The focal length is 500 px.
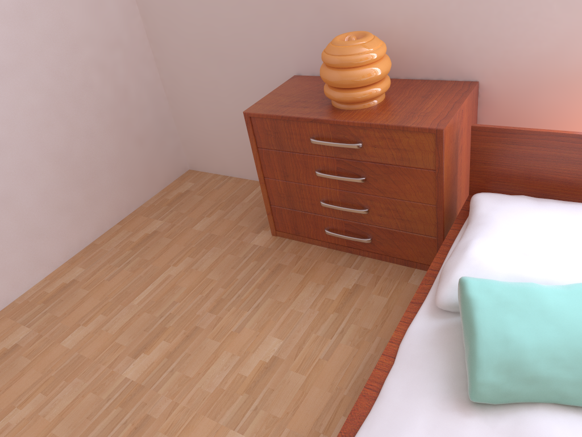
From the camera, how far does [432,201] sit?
1.79m

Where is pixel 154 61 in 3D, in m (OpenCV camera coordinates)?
(-0.74, -0.85, 2.72)

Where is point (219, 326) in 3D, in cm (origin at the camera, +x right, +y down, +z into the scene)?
(-28, 41, 193)

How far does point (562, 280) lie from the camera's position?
1324 millimetres

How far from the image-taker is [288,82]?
7.32 ft

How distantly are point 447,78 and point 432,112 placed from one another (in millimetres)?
302

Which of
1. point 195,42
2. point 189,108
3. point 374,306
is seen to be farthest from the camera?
point 189,108

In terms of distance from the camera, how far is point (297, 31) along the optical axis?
85.3 inches

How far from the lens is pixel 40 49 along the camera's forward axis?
2.19m

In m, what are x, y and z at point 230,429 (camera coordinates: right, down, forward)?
(-0.19, 0.65, 1.55)

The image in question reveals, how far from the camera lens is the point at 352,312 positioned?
73.7 inches

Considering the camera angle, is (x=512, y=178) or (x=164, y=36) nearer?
(x=512, y=178)

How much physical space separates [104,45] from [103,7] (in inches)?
6.8

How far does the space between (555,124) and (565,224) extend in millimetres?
511

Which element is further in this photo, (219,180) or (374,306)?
(219,180)

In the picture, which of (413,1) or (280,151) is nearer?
(413,1)

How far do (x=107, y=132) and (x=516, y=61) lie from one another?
189 centimetres

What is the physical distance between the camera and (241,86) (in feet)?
8.21

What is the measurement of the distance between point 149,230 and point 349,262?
3.57 feet

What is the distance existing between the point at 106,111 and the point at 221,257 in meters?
0.96

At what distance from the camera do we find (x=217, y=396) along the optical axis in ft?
5.46

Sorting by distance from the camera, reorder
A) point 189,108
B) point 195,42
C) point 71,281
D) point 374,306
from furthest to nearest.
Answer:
1. point 189,108
2. point 195,42
3. point 71,281
4. point 374,306

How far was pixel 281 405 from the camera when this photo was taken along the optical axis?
1594 millimetres
